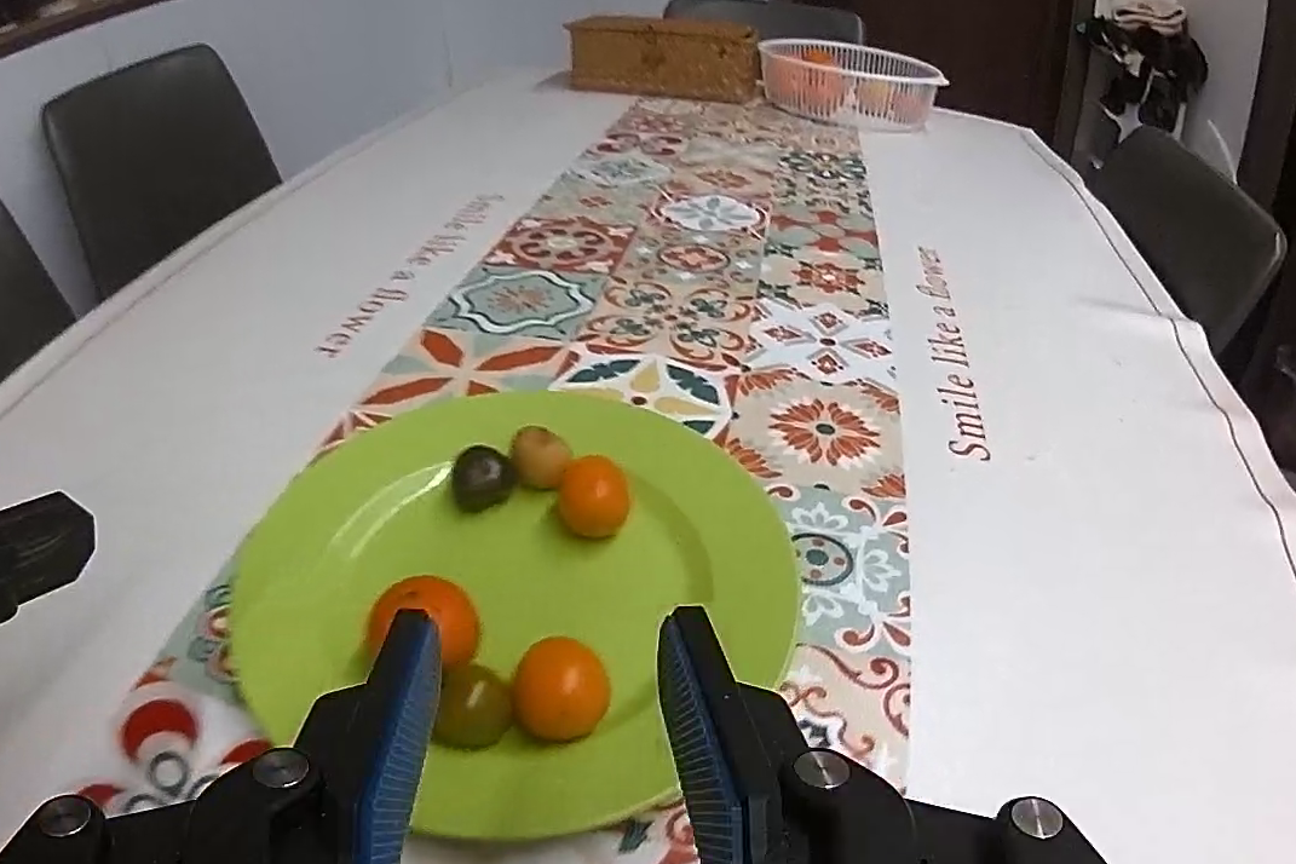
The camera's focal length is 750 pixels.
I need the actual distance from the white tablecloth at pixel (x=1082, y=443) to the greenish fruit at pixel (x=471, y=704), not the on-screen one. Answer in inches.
Approx. 14.1 inches
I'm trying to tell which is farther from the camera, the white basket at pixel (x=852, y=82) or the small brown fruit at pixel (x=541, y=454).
The white basket
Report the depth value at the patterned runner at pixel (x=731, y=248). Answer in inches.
Approx. 21.1 inches
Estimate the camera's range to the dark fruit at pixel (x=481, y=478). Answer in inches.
Approx. 12.4 inches
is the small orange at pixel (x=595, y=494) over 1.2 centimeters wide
Yep
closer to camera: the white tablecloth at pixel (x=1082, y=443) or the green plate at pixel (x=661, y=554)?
The green plate
